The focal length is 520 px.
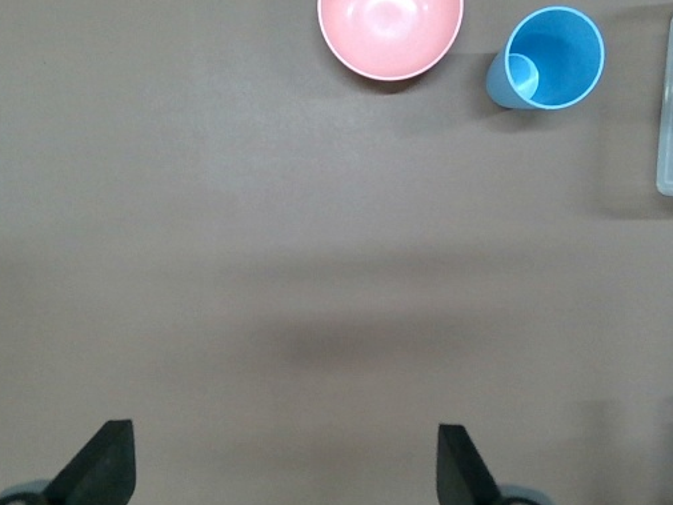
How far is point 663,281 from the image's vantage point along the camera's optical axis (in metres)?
0.570

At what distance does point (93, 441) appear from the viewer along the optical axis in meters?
0.133

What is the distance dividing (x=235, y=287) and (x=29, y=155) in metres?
0.264

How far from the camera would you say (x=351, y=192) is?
0.554 meters

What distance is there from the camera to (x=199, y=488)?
23.81 inches

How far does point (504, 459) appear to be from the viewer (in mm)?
600

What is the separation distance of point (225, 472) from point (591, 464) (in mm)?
424

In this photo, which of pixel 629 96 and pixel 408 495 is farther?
pixel 408 495

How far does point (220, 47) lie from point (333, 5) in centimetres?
12.6

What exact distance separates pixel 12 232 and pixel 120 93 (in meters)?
0.197

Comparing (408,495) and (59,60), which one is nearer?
(59,60)

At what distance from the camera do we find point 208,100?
1.770ft

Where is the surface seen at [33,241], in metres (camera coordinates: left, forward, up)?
(0.336, 0.561, 0.012)

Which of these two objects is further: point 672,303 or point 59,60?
point 672,303

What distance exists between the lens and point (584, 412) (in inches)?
23.29

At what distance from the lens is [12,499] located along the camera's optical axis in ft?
0.351

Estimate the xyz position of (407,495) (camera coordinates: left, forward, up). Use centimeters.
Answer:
(-8.2, 60.7, -28.4)

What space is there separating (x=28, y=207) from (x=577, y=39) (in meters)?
0.578

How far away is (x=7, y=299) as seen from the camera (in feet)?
1.871

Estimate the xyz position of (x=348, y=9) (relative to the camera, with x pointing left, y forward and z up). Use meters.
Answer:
(-0.012, 0.508, 0.241)

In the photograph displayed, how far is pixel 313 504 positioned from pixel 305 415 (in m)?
0.113
